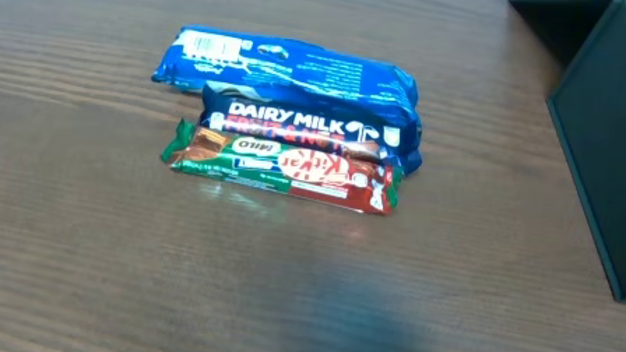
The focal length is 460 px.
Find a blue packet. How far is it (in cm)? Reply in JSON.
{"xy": [277, 69], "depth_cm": 28.9}
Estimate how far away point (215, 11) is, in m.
0.400
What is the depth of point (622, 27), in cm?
27.3
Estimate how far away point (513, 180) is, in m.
0.293
